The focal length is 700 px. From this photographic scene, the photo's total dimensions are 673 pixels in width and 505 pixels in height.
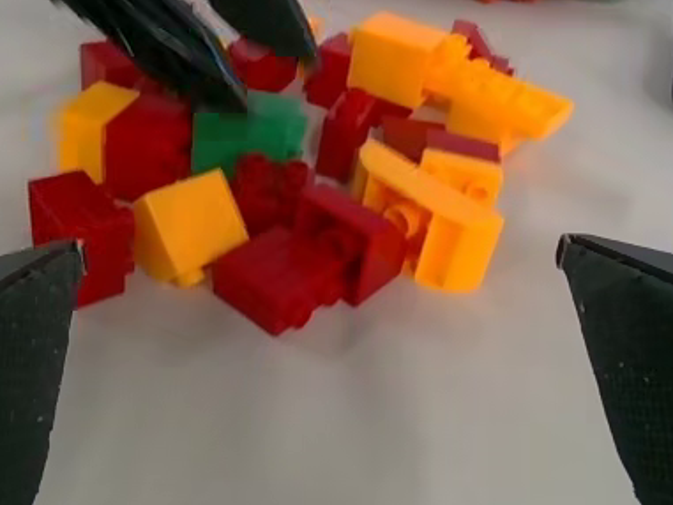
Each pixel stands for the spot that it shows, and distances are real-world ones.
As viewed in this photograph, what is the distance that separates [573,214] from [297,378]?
0.539ft

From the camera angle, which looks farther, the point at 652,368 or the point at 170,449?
the point at 170,449

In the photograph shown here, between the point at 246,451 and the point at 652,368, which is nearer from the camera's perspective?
the point at 652,368

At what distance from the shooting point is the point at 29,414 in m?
0.079

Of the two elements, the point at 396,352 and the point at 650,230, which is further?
the point at 650,230

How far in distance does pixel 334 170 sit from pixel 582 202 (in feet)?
0.382

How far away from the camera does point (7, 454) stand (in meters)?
0.072

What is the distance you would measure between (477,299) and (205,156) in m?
0.116

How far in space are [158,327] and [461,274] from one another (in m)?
0.109

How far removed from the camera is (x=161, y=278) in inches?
9.14

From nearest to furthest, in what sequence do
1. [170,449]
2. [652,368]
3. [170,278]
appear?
[652,368], [170,449], [170,278]

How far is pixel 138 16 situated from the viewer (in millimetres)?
242

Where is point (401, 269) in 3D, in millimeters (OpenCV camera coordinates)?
(23, 6, 258)

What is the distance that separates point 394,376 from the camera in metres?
0.221

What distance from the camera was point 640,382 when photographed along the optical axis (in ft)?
0.279

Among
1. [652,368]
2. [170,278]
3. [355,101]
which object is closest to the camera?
[652,368]

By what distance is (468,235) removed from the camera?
246mm

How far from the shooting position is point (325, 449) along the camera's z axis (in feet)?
0.636

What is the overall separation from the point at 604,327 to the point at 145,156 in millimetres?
200

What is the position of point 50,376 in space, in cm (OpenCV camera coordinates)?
(-3.6, 1.6, 8.6)

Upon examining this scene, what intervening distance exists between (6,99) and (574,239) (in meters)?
0.297

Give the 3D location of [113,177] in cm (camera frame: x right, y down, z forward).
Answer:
(-8.4, -2.8, 25.9)

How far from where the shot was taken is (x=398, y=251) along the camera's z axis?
24.8 cm
